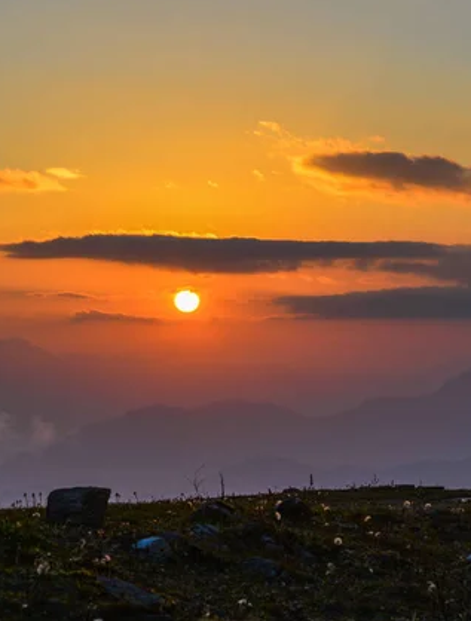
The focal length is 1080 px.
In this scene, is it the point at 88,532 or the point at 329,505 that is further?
the point at 329,505

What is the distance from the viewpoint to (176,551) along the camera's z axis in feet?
86.8

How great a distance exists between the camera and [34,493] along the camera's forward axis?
32.1 meters

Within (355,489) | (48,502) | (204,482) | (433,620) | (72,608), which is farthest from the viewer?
(355,489)

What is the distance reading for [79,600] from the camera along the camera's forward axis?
69.1ft

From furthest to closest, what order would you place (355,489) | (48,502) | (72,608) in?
(355,489) → (48,502) → (72,608)

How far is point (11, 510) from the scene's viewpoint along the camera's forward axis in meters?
32.4

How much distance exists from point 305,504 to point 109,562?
37.8ft

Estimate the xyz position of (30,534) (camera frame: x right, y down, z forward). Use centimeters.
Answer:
(-480, 523, 2542)

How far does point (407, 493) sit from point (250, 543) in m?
20.3

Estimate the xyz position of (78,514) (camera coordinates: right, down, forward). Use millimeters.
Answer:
(-4191, 5431, 28861)

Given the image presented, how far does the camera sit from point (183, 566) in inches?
1019

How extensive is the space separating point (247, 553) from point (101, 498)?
4496 mm

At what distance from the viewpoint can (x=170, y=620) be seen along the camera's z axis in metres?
20.5

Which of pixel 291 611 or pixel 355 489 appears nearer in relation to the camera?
pixel 291 611

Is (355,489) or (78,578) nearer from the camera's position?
(78,578)

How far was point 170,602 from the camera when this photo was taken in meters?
22.2

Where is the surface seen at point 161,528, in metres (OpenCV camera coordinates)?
(-2.01, 5.89, 29.43)

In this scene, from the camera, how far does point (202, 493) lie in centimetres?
4145

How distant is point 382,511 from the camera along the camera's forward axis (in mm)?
36694

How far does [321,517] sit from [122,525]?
24.5 ft

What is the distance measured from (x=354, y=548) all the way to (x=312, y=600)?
5.36 metres

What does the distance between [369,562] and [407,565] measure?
1151mm
